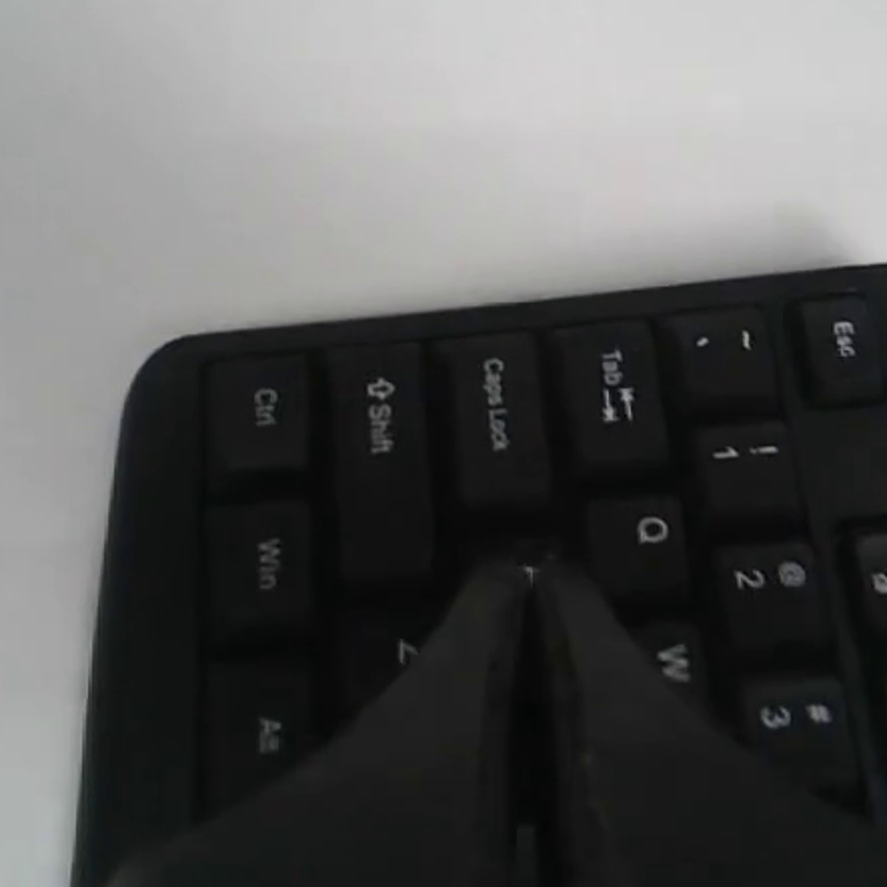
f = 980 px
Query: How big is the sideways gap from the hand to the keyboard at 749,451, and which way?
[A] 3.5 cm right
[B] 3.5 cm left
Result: A
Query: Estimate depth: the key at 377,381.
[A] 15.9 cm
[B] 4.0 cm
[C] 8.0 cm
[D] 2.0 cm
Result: A
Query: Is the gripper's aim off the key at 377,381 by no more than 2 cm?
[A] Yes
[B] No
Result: B
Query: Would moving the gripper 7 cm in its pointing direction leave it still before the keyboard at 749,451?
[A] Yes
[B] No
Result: B
